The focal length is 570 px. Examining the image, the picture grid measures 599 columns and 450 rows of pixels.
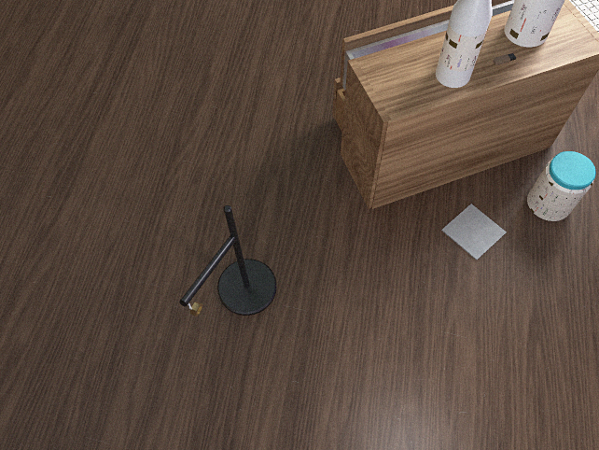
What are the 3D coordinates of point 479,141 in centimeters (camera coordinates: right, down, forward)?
(35.3, -16.4, 113.5)

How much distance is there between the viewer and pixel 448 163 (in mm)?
1167

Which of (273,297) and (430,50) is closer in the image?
(430,50)

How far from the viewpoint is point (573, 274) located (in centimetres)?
113.5

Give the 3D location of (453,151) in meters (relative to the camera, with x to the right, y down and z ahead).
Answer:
(0.303, -0.144, 1.132)

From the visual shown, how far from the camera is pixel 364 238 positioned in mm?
1180

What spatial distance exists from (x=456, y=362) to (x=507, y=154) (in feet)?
1.526

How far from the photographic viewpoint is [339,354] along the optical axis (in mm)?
1066

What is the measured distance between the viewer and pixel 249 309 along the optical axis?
109.5 centimetres

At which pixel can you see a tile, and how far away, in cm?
(474, 232), 117.9 cm

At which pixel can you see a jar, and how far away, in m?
(561, 186), 1.092 m

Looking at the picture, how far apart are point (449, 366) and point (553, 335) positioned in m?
0.207

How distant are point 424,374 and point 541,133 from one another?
56.4 cm

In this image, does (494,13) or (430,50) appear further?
(494,13)

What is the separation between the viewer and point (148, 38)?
1.469 m

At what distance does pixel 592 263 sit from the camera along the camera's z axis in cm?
114.6

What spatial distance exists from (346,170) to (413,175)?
0.166 m

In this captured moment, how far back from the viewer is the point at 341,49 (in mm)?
1437

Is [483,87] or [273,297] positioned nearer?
[483,87]
